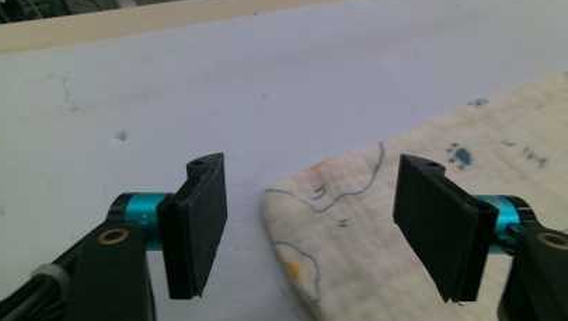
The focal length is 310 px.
Tell me the distance from the viewpoint to point x=368, y=251.
(a) 7.6 centimeters
(b) 14.0 centimeters
b
How far does the camera sit from point x=314, y=154?
(a) 4.5 centimeters
(b) 16.9 centimeters
(c) 8.7 centimeters
b
Camera-to-point x=276, y=17 range?
(a) 40.0 centimeters
(b) 24.9 centimeters
b
